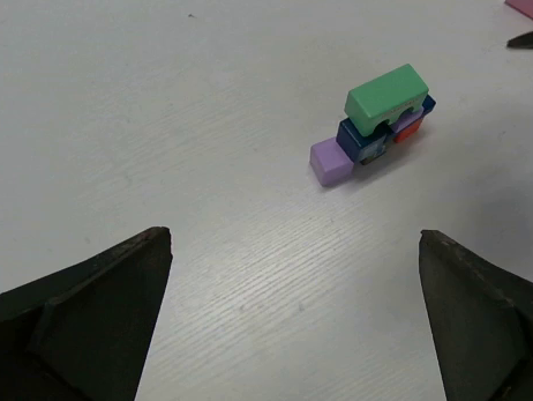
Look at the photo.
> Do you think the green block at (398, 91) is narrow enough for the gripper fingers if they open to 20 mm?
no
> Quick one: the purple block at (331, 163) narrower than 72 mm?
yes
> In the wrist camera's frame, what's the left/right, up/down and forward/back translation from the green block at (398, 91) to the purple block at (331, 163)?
left by 51 mm, down by 54 mm, forward by 38 mm
